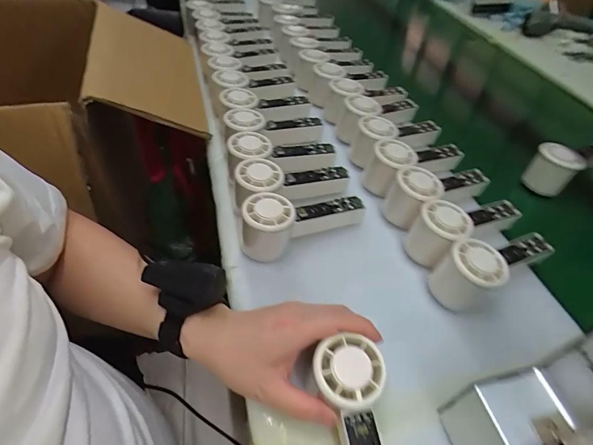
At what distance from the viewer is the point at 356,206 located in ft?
1.44

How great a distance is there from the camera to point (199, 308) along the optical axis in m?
0.32

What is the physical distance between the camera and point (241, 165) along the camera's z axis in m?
0.44

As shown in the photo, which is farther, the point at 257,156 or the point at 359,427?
the point at 257,156

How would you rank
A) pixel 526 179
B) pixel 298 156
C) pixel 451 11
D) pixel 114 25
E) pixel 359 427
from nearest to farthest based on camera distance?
pixel 359 427 → pixel 298 156 → pixel 526 179 → pixel 114 25 → pixel 451 11

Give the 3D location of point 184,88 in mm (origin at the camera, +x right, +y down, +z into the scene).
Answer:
(-202, -242, 664)

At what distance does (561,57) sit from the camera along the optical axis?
889 mm

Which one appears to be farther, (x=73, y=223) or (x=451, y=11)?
(x=451, y=11)

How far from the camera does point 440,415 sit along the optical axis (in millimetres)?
313

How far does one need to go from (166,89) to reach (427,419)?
0.65m

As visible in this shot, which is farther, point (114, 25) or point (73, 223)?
point (114, 25)

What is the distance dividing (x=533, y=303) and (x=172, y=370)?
0.44 m

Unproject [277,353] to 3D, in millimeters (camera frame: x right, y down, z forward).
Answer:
(-15, 103, 288)

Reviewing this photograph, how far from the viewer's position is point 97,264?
14.10 inches

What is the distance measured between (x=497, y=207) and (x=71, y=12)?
2.614 ft

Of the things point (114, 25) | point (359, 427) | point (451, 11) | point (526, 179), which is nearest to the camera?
point (359, 427)

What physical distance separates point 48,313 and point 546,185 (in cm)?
62.8

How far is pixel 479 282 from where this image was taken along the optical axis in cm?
34.3

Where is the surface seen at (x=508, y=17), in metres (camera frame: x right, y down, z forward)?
(0.606, -0.587, 1.045)

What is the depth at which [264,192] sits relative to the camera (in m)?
0.41

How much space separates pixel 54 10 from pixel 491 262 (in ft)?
2.83

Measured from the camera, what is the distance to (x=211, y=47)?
0.66m

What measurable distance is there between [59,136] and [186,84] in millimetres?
263
